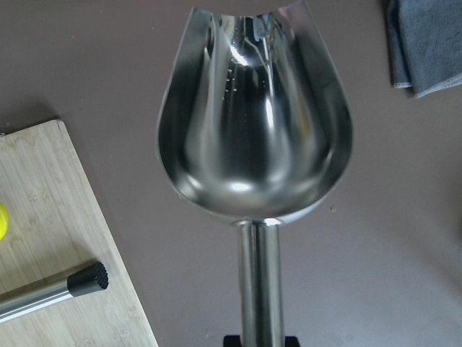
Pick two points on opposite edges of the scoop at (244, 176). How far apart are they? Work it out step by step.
Physical size ≈ 6.9 cm
Opposite edges: (171, 181), (343, 170)
Size in pixels = √((343 − 171)² + (181 − 170)²) = 172 px
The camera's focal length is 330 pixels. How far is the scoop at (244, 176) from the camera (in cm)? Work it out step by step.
Depth = focal length × physical size ÷ size in pixels = 330 × 6.9 ÷ 172 = 13.2 cm
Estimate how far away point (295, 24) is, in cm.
14.4
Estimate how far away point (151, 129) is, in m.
0.387
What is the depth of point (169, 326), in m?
0.429
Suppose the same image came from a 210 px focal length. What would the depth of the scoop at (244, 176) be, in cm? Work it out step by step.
Depth = focal length × physical size ÷ size in pixels = 210 × 6.9 ÷ 172 = 8.4 cm
